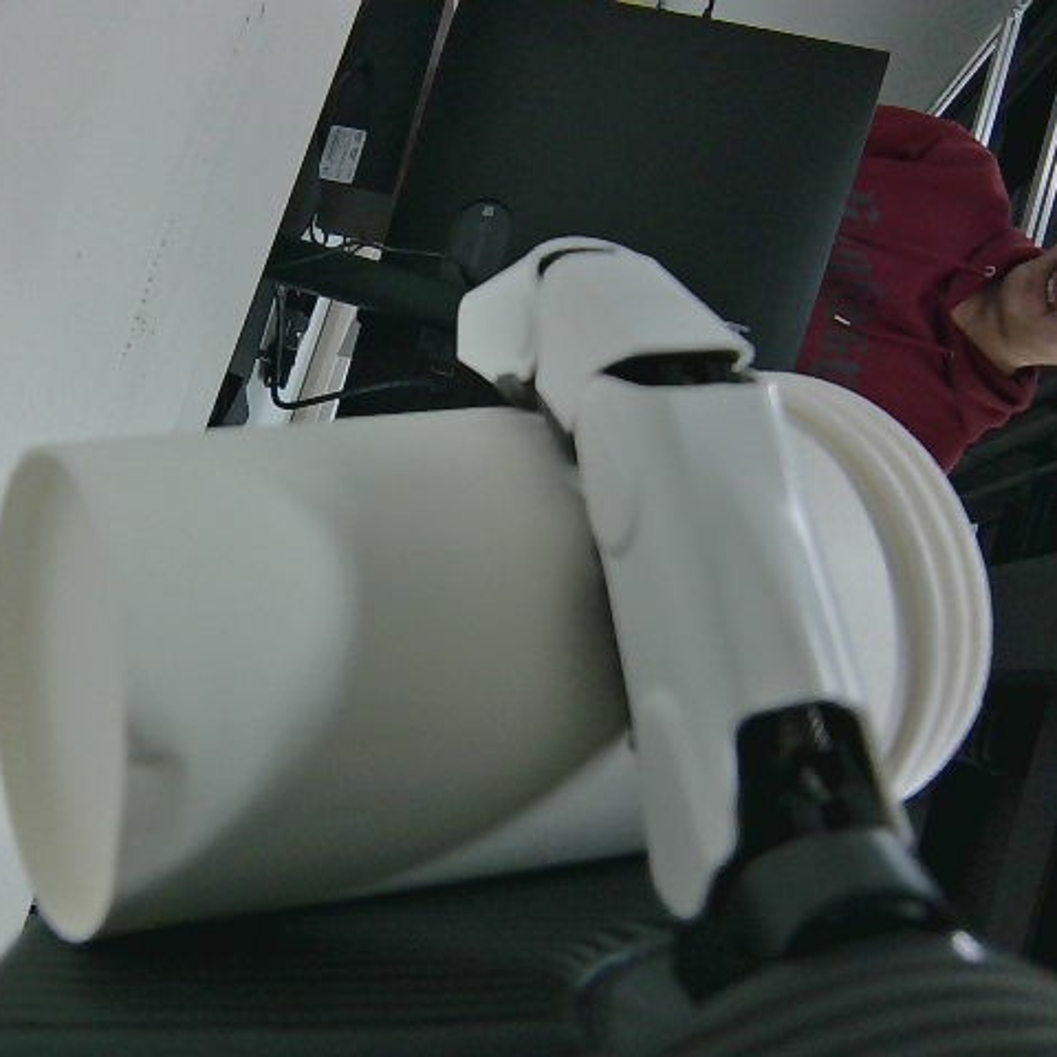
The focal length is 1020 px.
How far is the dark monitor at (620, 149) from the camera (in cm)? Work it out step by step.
Actual size: about 31.4 cm
Edge pixels: (431, 94), (840, 215)
Size in pixels = sqrt((840 - 431)^2 + (215 - 94)^2) = 427 px
Depth = focal length * actual size / size in pixels = 1020 * 31.4 / 427 = 75.0 cm
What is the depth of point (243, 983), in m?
0.103
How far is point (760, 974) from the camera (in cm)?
8.3
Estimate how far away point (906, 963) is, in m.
0.078
